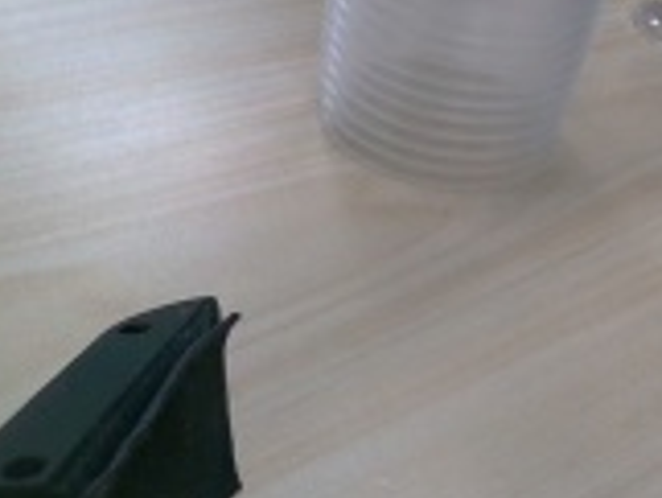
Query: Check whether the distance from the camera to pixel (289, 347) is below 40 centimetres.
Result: yep
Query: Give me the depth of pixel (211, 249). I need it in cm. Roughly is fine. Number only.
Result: 21
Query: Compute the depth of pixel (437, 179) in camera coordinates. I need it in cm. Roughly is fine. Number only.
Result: 23
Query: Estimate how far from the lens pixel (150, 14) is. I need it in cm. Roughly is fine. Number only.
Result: 29
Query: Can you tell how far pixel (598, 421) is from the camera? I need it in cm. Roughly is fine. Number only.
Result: 18
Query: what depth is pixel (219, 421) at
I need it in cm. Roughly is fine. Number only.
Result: 10
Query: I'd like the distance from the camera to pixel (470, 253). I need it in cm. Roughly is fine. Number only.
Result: 22
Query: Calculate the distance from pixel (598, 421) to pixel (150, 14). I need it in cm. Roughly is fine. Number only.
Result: 19
